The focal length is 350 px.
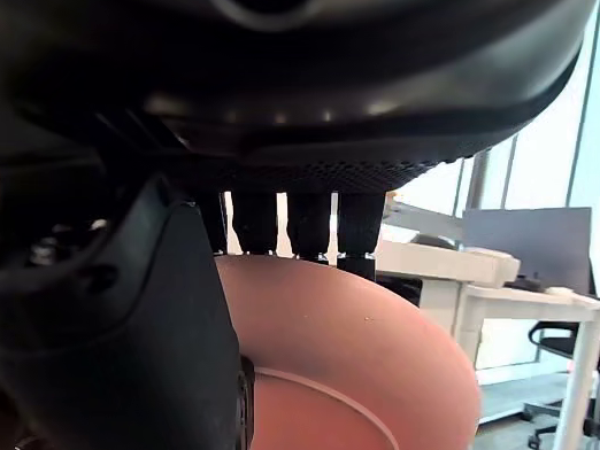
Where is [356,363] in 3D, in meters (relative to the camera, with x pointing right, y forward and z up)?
(0.018, 0.107, -0.044)

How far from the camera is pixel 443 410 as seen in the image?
0.111m

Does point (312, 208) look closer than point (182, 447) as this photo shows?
No

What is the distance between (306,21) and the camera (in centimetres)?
4.6

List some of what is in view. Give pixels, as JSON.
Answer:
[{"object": "pink plate", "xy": [344, 394]}]

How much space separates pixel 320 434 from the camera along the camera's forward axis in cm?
13.3

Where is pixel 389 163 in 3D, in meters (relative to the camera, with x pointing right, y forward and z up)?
(0.017, 0.067, 0.012)

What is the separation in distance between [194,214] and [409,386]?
9.1 centimetres

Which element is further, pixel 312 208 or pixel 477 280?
pixel 477 280

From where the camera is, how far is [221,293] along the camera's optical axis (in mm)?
71

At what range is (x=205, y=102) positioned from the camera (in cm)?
5.2

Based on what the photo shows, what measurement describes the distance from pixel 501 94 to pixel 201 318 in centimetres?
6.4

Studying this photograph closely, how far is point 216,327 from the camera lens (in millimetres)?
69

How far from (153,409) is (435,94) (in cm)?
6.8

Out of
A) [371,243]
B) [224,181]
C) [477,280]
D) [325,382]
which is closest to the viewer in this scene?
[224,181]

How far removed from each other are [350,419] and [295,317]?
0.051m

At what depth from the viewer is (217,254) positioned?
0.412ft

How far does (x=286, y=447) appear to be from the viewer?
0.485 feet
